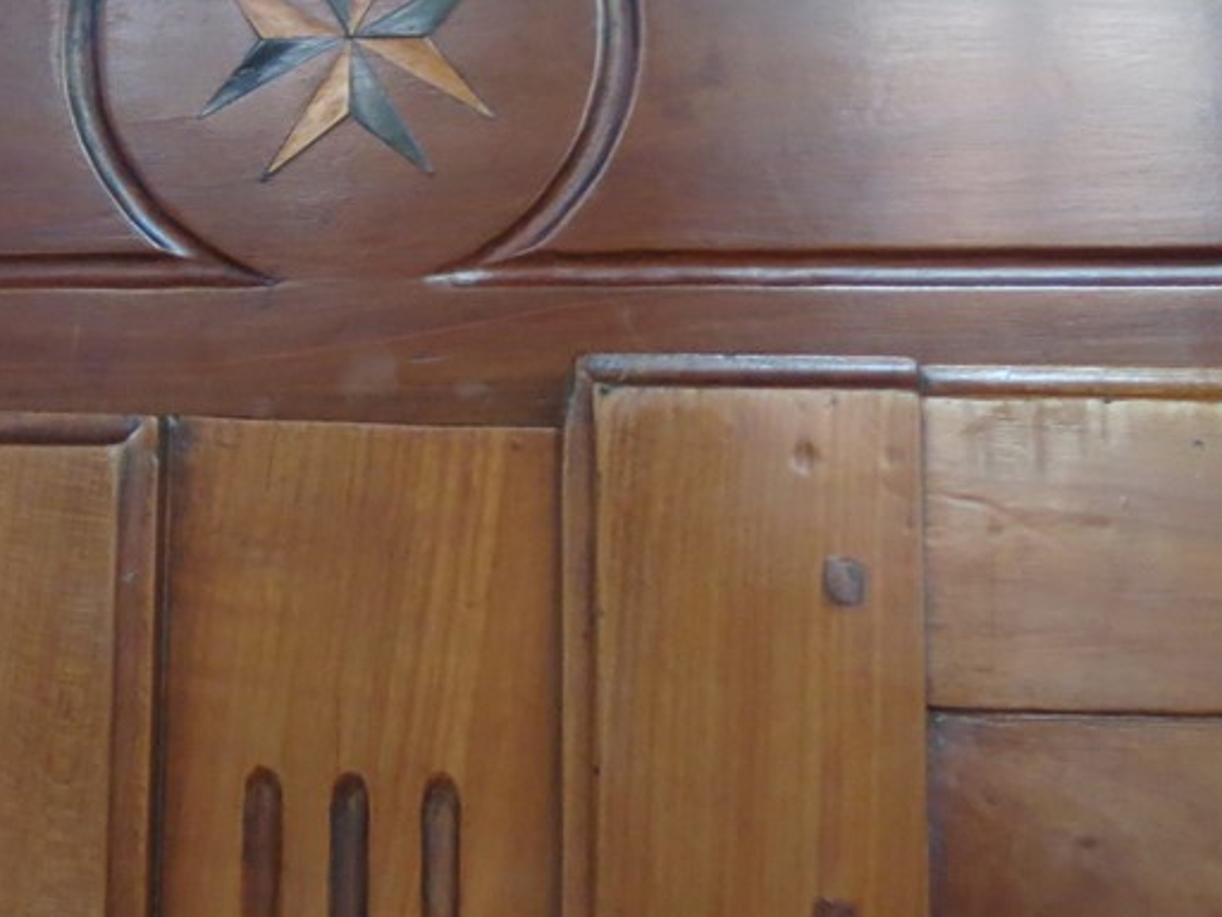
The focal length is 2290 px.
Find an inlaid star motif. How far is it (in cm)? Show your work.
Position in the image: (347, 37)
Endpoints: (208, 99), (461, 1)
Apparent size = sqrt((461 - 208)**2 + (99 - 1)**2) = 271 px
True size ~ 6.6 cm
Distance = focal length * true size / apparent size = 2290 * 6.6 / 271 = 55.8 cm
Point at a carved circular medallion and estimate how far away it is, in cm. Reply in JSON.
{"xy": [354, 41], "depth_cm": 55.5}
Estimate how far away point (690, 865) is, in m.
0.512
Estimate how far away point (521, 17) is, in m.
0.551
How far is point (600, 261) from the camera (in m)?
0.544
